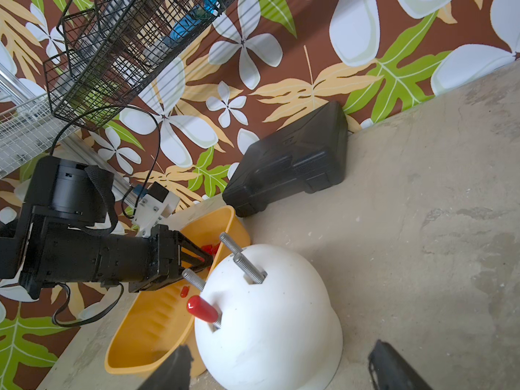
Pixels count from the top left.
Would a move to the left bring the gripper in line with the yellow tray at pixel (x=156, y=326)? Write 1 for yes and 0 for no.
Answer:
1
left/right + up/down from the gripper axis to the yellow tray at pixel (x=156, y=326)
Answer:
19.6 cm to the left; 22.4 cm down.
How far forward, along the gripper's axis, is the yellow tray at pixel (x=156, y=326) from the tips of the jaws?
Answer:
20.9 cm.
